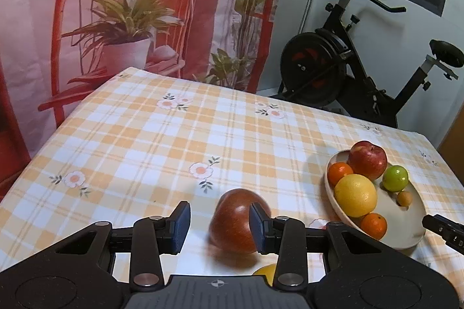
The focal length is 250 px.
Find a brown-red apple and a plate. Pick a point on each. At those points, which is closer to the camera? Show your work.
Brown-red apple: at (233, 226), depth ≈ 20.3 cm
Plate: at (415, 216), depth ≈ 28.2 cm
Compare the depths: 20.3 < 28.2
Closer: brown-red apple
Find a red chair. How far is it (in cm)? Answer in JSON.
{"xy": [58, 99], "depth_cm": 47.8}
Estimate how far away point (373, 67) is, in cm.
125.5
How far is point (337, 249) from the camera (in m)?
0.071
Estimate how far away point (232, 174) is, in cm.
32.8
